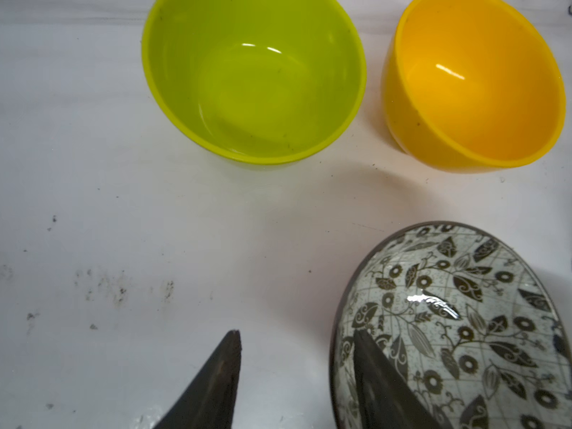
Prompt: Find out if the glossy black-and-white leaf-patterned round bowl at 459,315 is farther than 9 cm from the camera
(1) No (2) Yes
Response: (2)

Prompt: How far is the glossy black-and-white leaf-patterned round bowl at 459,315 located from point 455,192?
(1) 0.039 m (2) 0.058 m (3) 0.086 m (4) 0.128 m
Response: (3)

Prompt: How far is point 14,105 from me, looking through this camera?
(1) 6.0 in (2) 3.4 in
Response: (1)

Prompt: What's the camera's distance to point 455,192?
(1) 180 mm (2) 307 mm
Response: (1)

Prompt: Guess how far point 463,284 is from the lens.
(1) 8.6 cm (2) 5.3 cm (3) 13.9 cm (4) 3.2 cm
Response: (3)

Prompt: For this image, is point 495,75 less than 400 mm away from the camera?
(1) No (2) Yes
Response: (2)

